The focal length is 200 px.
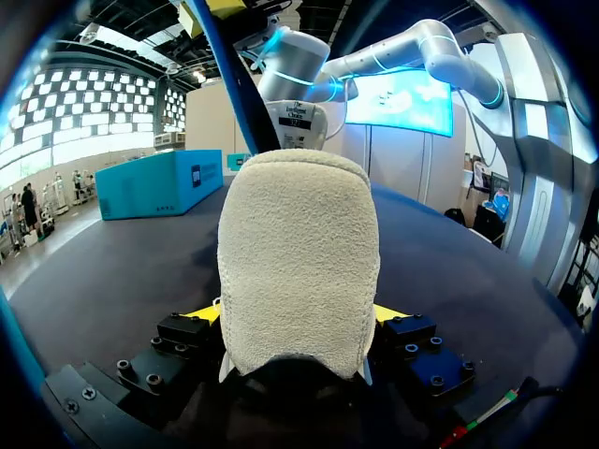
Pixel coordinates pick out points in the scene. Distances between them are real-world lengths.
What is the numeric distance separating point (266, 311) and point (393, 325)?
0.182 feet

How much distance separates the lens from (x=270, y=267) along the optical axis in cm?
6.6

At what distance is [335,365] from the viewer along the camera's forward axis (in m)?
0.060

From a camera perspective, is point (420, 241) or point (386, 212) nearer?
point (420, 241)

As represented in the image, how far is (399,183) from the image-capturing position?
2161 mm

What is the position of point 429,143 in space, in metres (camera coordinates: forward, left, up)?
(1.889, -1.632, 1.063)

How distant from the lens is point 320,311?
0.064 metres

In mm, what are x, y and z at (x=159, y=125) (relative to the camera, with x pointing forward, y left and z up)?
(4035, 3916, 2940)

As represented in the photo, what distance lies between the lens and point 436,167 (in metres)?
2.015

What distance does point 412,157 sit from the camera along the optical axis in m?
2.005

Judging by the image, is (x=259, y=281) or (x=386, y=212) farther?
(x=386, y=212)

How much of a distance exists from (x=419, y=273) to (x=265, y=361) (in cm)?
20.9

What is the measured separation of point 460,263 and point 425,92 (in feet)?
6.007

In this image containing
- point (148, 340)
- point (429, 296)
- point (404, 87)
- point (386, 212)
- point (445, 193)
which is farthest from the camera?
point (445, 193)

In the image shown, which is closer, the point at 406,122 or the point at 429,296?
the point at 429,296

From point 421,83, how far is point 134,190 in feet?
6.839

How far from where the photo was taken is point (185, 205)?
394 millimetres

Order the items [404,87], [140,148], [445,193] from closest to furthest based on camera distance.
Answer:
[404,87] < [445,193] < [140,148]

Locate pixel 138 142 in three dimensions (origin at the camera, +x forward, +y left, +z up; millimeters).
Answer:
(3646, 4293, 2334)

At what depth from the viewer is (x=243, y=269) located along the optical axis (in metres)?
0.068

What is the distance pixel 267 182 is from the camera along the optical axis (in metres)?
0.066

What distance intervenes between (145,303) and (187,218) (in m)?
0.255
